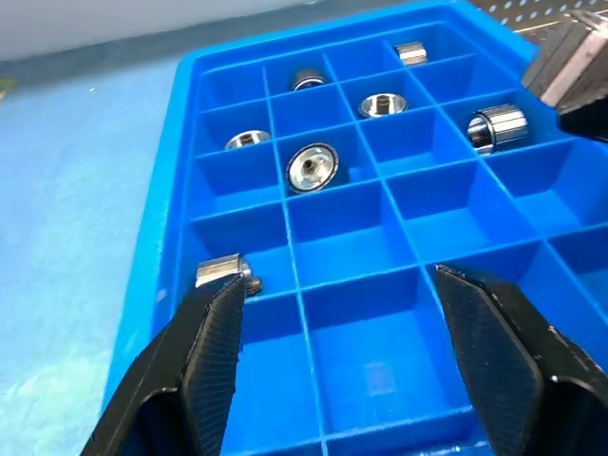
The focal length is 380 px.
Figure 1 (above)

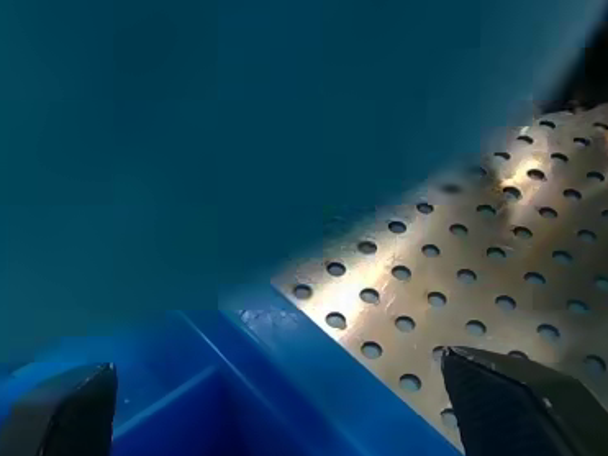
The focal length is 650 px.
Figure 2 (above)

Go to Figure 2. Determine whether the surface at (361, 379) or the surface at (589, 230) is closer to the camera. The surface at (361, 379).
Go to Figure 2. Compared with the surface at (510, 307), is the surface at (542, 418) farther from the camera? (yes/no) No.
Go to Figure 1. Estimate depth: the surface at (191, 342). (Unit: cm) 7 centimetres.
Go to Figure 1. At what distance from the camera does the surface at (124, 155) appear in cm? 31 centimetres.
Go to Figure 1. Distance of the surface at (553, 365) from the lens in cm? 6 centimetres.
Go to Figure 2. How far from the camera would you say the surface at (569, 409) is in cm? 8 centimetres.
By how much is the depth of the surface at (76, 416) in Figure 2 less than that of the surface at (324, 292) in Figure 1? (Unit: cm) 8 centimetres.
